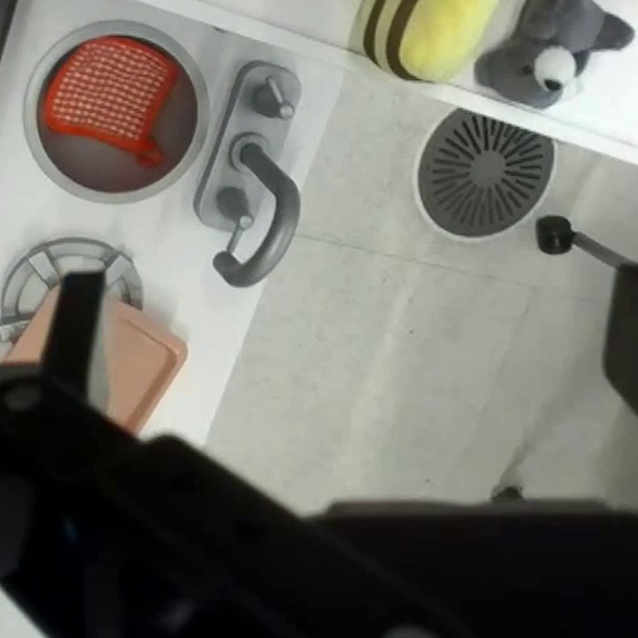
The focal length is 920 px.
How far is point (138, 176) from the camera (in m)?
0.842
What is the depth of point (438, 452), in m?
1.567
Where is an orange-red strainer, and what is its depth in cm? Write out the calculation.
Pixel: (112, 84)
Edges: (56, 70), (160, 109)
Span in pixels = √((160 - 56)² + (109 - 70)²) = 111 px
Physical span ≈ 10.2 cm
Distance = focal length · physical span / span in pixels = 920 · 10.2 / 111 = 84.5 cm
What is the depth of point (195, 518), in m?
0.086
